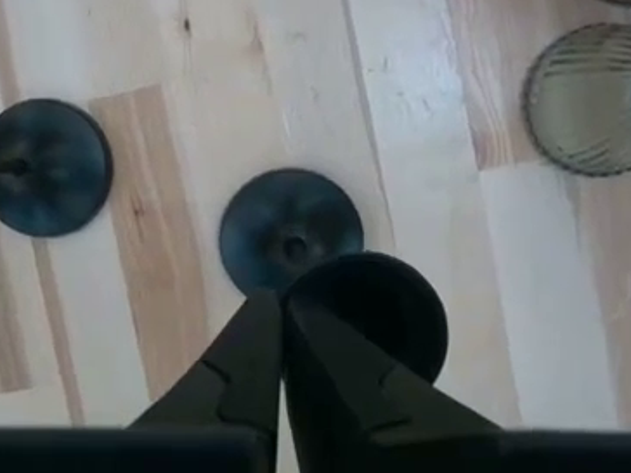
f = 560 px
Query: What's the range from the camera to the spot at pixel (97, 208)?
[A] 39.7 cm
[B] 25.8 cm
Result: B
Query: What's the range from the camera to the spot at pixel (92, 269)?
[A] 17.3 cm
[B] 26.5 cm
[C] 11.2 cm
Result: B
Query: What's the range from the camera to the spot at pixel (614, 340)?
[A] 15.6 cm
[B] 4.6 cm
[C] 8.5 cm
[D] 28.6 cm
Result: D
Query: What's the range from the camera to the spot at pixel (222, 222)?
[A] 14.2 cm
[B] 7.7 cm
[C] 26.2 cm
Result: C
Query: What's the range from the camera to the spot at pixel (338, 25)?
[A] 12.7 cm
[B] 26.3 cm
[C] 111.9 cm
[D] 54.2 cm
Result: B
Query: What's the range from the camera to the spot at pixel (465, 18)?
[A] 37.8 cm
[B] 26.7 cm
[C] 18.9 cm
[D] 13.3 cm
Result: B
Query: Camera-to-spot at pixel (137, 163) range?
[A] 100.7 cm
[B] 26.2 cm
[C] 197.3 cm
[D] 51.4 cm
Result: B
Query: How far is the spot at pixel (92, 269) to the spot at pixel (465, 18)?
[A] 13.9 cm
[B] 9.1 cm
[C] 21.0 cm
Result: C
